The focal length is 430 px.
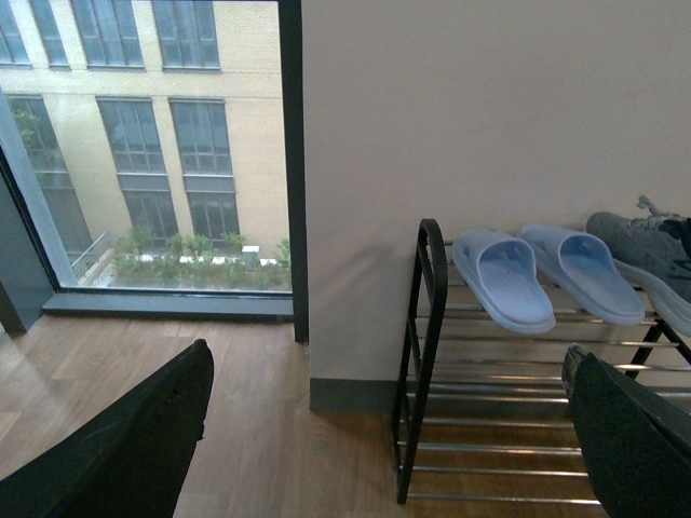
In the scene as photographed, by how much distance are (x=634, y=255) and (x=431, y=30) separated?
0.37 meters

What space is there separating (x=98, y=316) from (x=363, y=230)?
1.00 m

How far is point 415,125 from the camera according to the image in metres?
0.57

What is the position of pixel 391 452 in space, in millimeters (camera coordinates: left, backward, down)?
(-96, -886, 388)

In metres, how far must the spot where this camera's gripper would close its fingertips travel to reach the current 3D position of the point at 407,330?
0.65

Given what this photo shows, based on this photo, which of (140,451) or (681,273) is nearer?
(140,451)

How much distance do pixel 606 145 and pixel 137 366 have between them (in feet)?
3.81

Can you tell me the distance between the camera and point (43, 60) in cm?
90.5

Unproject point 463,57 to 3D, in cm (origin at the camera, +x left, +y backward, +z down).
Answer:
(-14.6, -52.7, -25.5)

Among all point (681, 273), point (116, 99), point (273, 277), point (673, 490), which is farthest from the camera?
point (273, 277)

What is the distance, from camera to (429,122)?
1.873ft

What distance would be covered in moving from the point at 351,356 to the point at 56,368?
869 millimetres

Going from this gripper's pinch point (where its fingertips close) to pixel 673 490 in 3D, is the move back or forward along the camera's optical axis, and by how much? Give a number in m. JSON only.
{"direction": "back", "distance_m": 0.033}

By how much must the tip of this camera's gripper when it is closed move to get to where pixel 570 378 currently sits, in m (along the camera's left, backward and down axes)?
(-0.041, 0.006, 0.004)

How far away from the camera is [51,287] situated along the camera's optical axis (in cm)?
132.2

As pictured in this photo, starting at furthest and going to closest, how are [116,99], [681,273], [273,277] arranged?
[273,277]
[116,99]
[681,273]

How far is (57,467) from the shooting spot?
6.2 cm

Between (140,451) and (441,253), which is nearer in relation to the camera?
(140,451)

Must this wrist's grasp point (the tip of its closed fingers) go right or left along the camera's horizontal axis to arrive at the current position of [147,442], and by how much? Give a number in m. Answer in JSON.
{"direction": "left", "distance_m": 0.042}

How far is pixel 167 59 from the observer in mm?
882

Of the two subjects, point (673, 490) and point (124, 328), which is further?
point (124, 328)

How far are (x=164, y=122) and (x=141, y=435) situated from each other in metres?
1.04

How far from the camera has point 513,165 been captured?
593 millimetres

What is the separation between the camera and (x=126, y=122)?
97.8 cm

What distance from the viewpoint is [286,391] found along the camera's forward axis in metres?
1.05

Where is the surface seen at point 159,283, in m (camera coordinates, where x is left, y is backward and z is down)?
(0.541, -1.251, 0.053)

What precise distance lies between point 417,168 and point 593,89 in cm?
23.8
